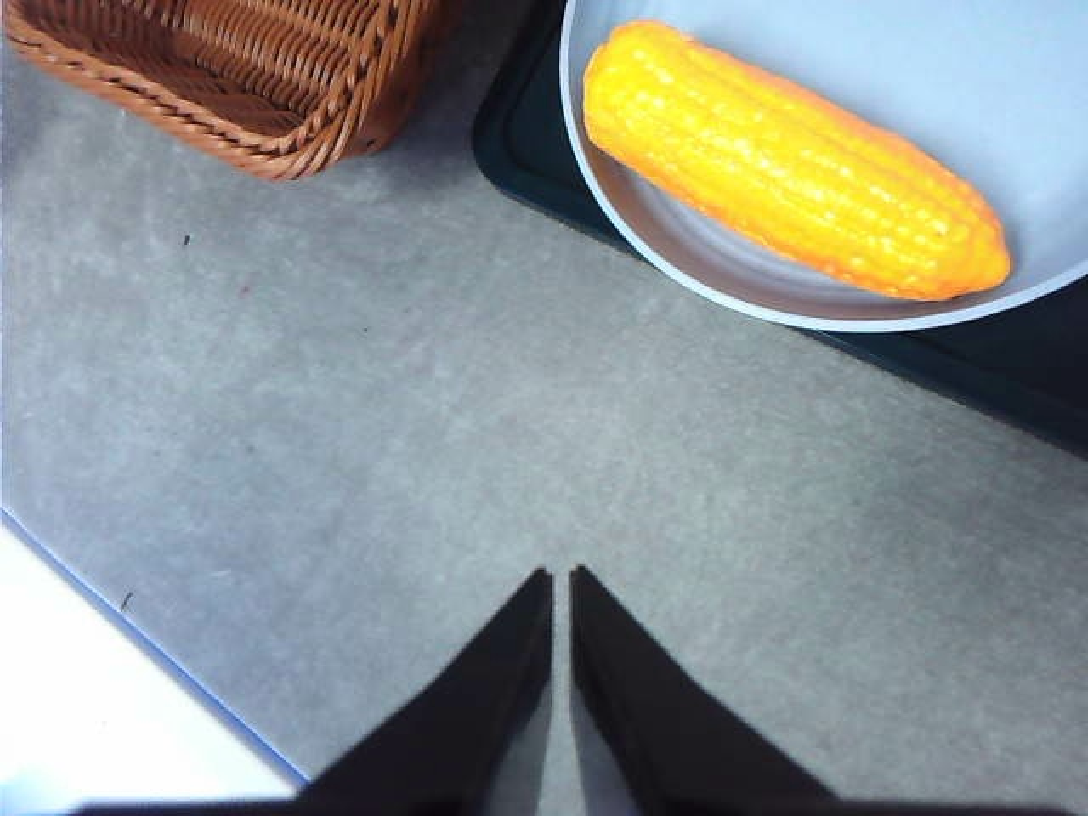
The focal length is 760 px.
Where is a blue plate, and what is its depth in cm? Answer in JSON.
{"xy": [1020, 70], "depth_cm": 23.4}
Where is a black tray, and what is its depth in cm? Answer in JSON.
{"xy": [529, 138], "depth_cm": 28.7}
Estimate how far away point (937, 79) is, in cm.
24.2
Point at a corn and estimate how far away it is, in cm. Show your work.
Pixel: (791, 155)
Edges: (587, 70), (1004, 278)
Size in the image = sqrt((1004 - 587)**2 + (278 - 70)**2) = 466 px
True size ~ 13.4 cm
Distance from the camera = focal length * true size / size in the image = 760 * 13.4 / 466 = 21.9 cm
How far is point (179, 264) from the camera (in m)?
0.34
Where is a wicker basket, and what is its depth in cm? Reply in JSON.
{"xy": [257, 77], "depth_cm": 32.8}
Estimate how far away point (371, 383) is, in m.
0.30
